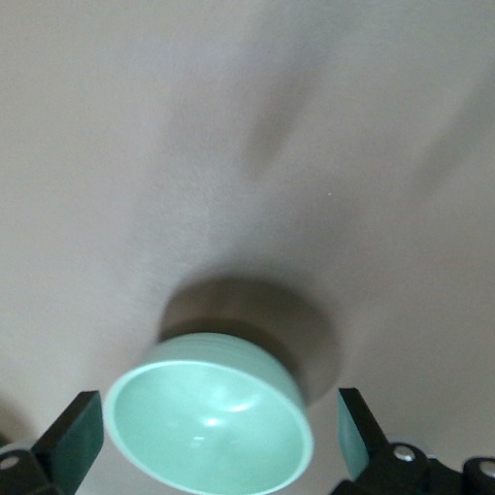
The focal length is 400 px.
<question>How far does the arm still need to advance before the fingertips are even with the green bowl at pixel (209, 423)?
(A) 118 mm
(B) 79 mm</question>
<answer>(A)</answer>
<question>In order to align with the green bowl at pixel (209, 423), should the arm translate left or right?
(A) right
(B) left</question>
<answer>(B)</answer>
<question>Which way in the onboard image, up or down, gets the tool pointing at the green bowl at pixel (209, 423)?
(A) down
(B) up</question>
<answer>(A)</answer>
